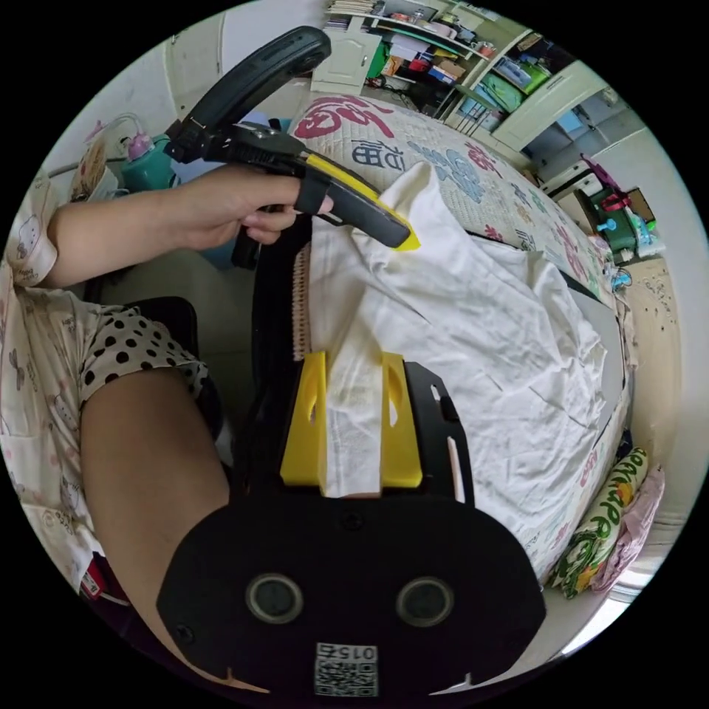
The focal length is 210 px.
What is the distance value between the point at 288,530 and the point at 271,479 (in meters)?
0.021

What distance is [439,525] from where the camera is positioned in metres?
0.042

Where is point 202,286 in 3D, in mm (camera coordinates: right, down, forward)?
(-679, -337, 776)

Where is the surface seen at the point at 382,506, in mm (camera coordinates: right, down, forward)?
(9, 39, 47)

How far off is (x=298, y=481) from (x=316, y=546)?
0.024 m

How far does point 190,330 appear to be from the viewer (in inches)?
20.09

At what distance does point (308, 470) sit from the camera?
0.062 m

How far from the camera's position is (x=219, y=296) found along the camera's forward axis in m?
0.798

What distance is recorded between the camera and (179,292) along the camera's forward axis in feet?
2.436

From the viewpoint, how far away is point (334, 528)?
43 mm

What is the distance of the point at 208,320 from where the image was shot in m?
0.786

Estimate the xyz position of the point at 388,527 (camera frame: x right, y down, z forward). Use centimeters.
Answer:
(0.9, 4.3, 4.3)

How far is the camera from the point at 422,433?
0.073m

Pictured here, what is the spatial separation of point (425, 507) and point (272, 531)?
0.136 feet

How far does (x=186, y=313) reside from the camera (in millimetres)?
495
